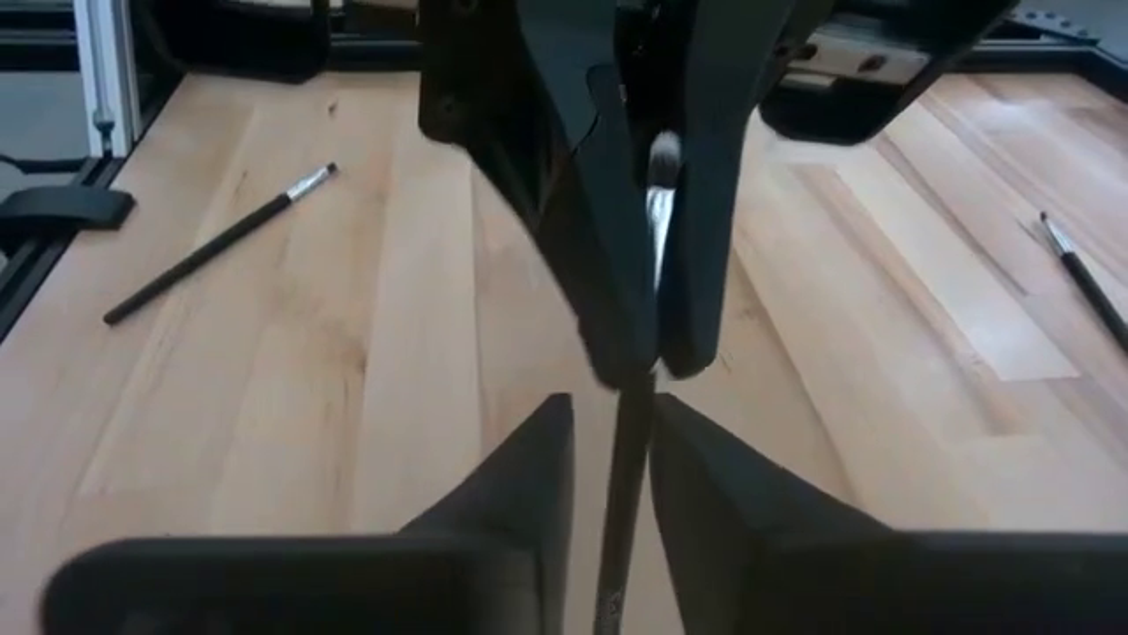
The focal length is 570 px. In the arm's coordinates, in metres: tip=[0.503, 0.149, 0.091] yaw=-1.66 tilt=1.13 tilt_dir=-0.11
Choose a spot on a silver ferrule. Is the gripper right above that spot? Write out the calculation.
Silver ferrule: at (661, 194)
Where the gripper would land: (614, 417)
Offset right in the picture: about 0.005 m
Offset up in the picture: about 0.020 m
Picture right, in the arm's axes = (cos(yaw), sin(yaw)) = (cos(-1.66), sin(-1.66)) = (-0.089, -0.996)
Picture up, in the arm's axes = (-sin(yaw), cos(yaw)) = (0.996, -0.089)
Move = offset right * picture right + offset up * picture up = 0.005 * (-0.089, -0.996) + 0.020 * (0.996, -0.089) = (0.019, -0.007) m
New position = tip + move = (0.503, 0.149) + (0.019, -0.007) = (0.522, 0.142) m
Length of the move = sqrt(0.019^2 + (-0.007)^2) = 0.02025 m
Lined up (within 0.02 m)? 0.02025 >= 0.02, so no
